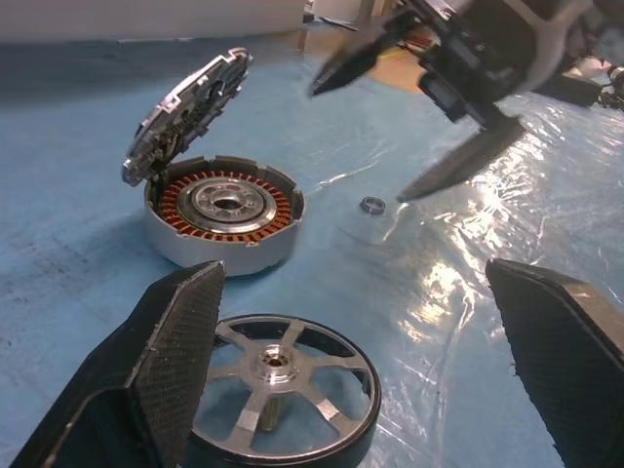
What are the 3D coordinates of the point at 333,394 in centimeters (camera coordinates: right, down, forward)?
(0.9, 7.1, 17.4)

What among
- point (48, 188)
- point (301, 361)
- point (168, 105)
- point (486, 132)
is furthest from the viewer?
point (48, 188)

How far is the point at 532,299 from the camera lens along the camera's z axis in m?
0.079

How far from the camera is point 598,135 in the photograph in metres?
0.671

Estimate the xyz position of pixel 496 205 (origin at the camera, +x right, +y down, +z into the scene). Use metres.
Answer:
(0.176, -0.031, 0.367)

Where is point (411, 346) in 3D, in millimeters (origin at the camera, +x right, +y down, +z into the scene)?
(53, 58, 206)

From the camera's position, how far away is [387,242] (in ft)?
0.920

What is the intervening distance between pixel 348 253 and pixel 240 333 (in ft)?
0.376

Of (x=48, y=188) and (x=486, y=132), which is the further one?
(x=48, y=188)

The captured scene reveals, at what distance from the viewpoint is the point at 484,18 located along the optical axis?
186mm

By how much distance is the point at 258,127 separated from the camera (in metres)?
0.405

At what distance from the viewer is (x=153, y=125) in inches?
6.99

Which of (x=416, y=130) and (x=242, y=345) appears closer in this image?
(x=242, y=345)

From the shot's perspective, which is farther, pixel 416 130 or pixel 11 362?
pixel 416 130

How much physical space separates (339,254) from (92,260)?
14.9 centimetres

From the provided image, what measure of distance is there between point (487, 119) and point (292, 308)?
14.8cm

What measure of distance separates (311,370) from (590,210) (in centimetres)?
39.2

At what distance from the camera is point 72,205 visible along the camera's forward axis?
0.250 metres

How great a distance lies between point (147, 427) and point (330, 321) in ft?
0.504

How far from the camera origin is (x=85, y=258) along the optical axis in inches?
8.47

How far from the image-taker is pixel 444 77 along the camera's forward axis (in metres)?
0.217

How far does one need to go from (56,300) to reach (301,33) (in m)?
0.865

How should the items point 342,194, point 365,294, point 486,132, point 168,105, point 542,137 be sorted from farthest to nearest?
point 542,137 > point 342,194 > point 365,294 > point 486,132 > point 168,105
